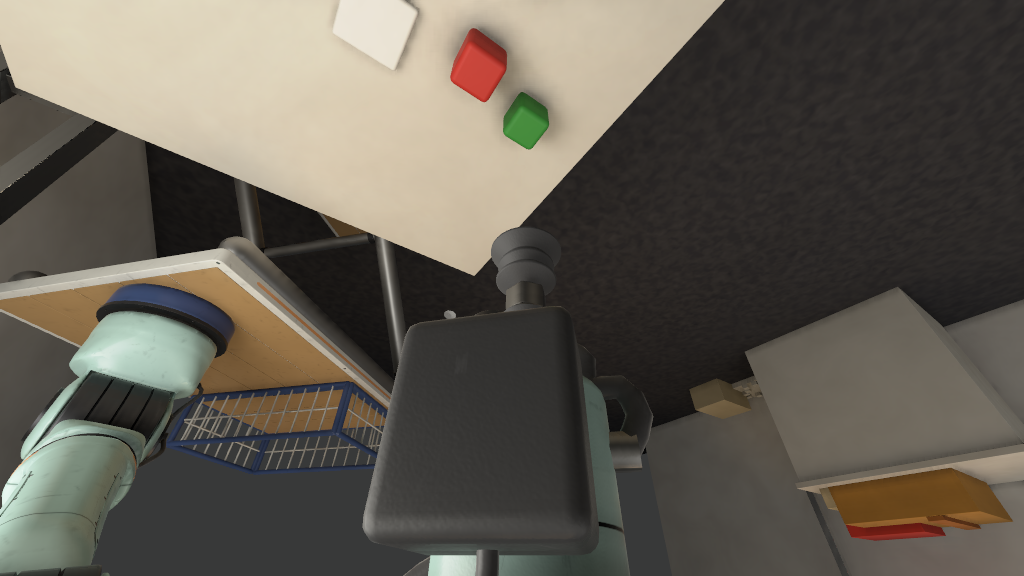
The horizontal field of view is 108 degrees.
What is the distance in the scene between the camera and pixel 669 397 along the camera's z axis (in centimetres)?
336.3

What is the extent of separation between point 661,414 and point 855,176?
2.719 metres

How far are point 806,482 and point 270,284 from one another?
109.80 inches

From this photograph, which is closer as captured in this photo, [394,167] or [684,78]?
[394,167]

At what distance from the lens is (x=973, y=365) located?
7.203ft

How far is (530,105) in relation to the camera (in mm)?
560

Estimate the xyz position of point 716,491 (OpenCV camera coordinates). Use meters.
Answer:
(1.751, 1.742, 3.246)

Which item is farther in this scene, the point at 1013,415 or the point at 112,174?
the point at 1013,415

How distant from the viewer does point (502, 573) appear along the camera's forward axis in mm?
61

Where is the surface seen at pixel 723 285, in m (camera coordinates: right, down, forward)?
(1.184, -0.014, 2.123)

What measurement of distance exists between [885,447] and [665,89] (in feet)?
7.018

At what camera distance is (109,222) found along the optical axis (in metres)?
1.438

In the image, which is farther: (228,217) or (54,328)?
(228,217)

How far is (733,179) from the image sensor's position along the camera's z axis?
157.4cm

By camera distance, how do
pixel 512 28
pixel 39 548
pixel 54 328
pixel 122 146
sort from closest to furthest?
1. pixel 39 548
2. pixel 512 28
3. pixel 54 328
4. pixel 122 146

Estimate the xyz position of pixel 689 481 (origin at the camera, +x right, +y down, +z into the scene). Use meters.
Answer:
(1.624, 1.770, 3.469)

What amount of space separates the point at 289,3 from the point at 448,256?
1.640 feet

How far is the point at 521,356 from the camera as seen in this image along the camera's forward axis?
0.062 meters

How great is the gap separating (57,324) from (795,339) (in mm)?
3207

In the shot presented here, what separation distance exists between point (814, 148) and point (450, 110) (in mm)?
1551

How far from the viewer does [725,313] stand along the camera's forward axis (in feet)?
7.670

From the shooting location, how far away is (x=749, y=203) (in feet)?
5.485

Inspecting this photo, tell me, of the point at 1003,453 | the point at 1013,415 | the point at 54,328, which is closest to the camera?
the point at 54,328
